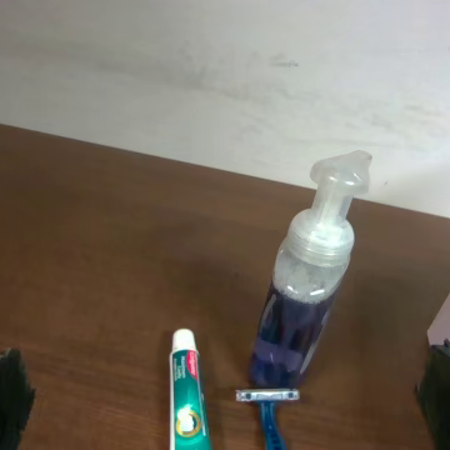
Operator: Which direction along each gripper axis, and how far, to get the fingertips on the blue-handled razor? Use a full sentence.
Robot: Your fingertips get to the blue-handled razor if you move the hand 2.7 cm right, 16.3 cm down and 13.3 cm forward.
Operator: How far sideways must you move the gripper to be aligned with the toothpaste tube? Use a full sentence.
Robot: The left/right gap between the gripper fingers and the toothpaste tube measures 2.8 cm left.
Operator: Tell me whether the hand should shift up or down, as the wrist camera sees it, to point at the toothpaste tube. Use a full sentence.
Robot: For the jaws to point directly at the toothpaste tube, the camera frame direction is down.
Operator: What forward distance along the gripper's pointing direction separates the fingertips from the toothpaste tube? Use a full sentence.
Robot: To be level with the toothpaste tube, the gripper must still advance 9.4 cm.
